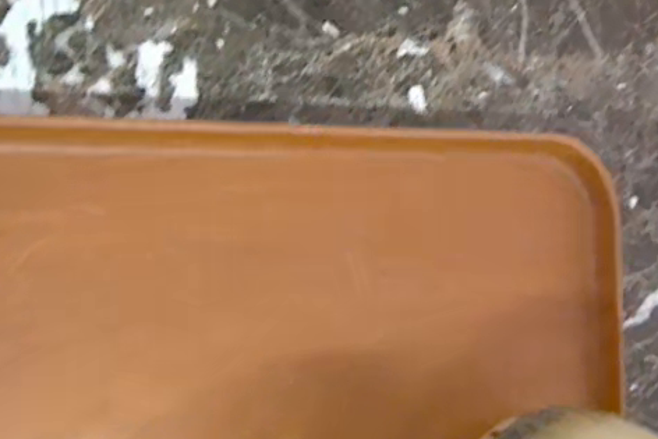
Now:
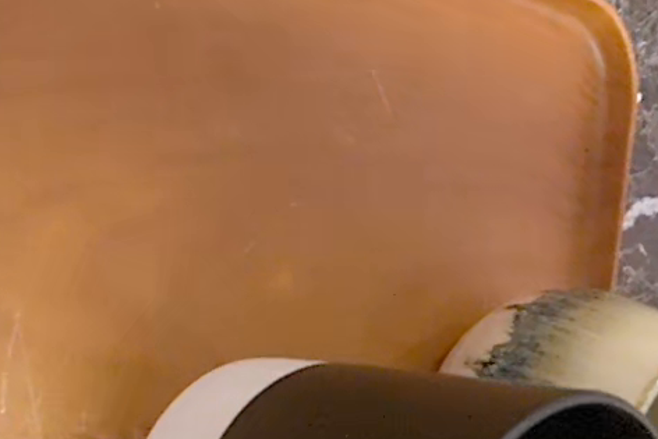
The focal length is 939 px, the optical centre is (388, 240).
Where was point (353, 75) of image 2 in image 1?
[330, 263]
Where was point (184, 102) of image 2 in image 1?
[184, 322]
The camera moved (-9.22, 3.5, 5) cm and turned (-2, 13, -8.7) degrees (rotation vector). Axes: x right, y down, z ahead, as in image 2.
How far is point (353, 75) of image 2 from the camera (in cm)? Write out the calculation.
Same point in image 1: (330, 263)
Lens distortion: small, but non-square pixels can throw off triangulation
Depth ≈ 29.8 cm
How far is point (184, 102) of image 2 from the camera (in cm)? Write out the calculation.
Same point in image 1: (184, 322)
Lens distortion: small, but non-square pixels can throw off triangulation
Depth ≈ 26.1 cm
